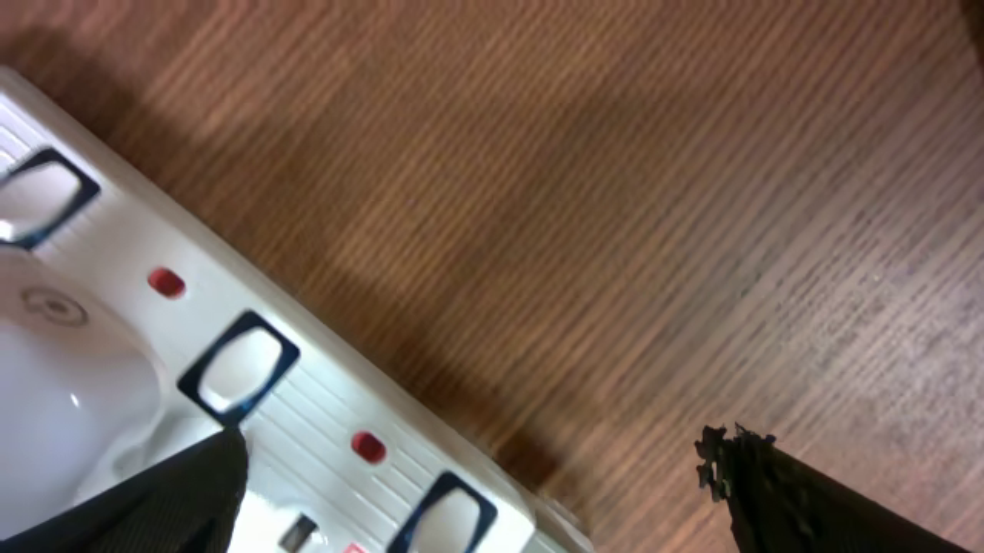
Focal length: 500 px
The side-to-side move that centers the gripper on the socket at (308, 415) is 37 mm to the left.
Looking down the gripper's axis, the fingertips are behind the socket at (308, 415) by 10 mm.
